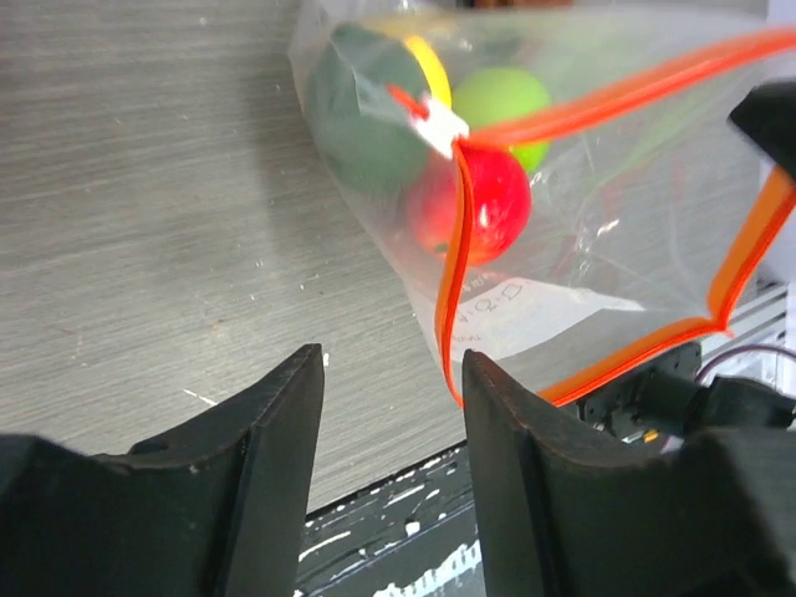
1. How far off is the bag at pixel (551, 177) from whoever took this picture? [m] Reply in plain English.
It's roughly 0.429 m from the lens.
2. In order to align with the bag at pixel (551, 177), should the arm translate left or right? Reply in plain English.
right
